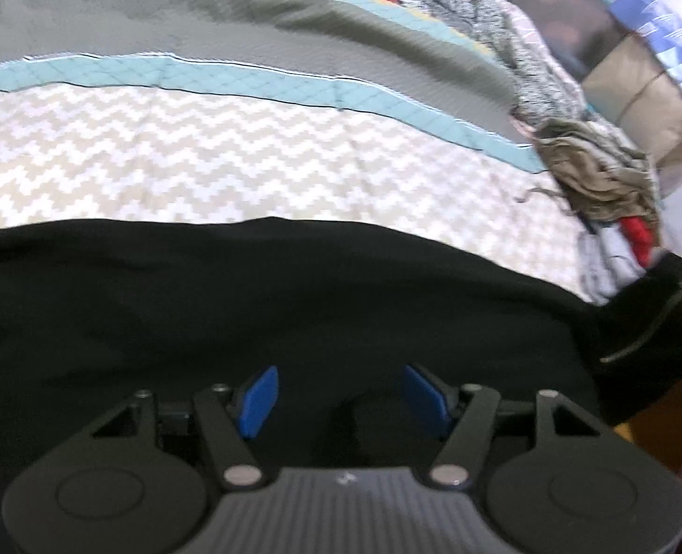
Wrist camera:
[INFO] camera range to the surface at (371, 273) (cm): 23.8
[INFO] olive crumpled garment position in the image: (594, 168)
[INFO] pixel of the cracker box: No cracker box in this image
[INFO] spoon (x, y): Not in frame
